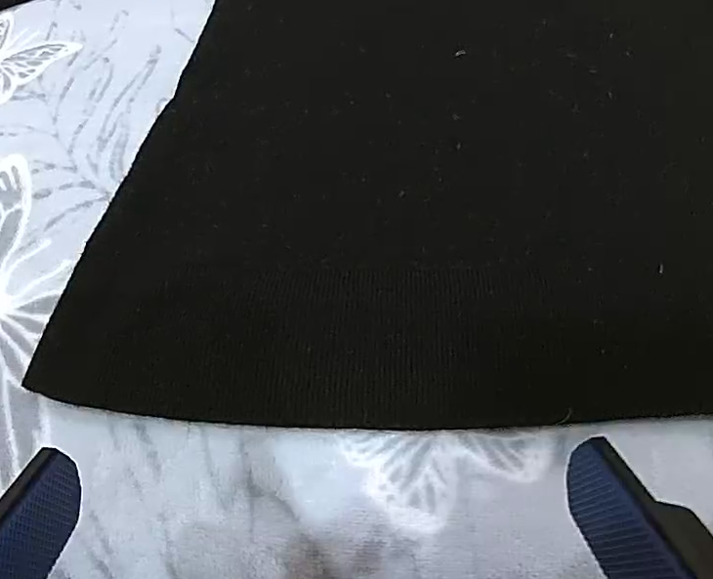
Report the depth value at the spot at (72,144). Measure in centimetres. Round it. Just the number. 25
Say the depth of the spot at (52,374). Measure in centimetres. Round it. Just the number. 18
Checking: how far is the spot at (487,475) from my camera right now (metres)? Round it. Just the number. 0.17
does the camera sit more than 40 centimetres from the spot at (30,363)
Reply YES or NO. NO
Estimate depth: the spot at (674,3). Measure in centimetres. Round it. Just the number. 30
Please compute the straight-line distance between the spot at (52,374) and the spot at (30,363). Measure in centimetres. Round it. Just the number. 1
